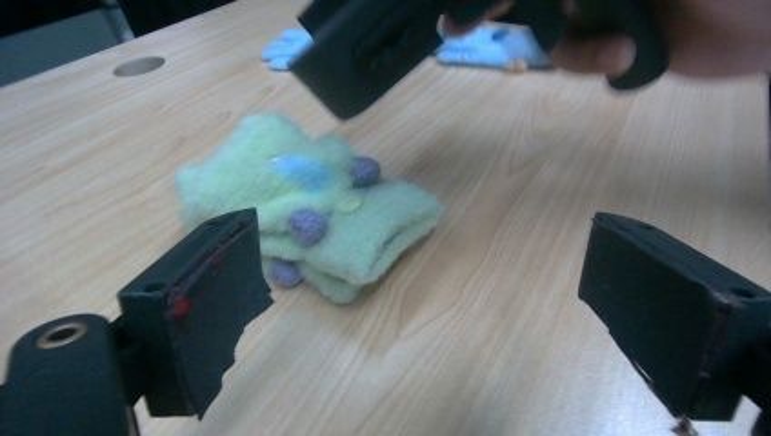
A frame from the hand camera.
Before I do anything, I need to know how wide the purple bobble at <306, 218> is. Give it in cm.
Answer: 1.5 cm
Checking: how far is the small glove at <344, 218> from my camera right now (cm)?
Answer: 17.1 cm
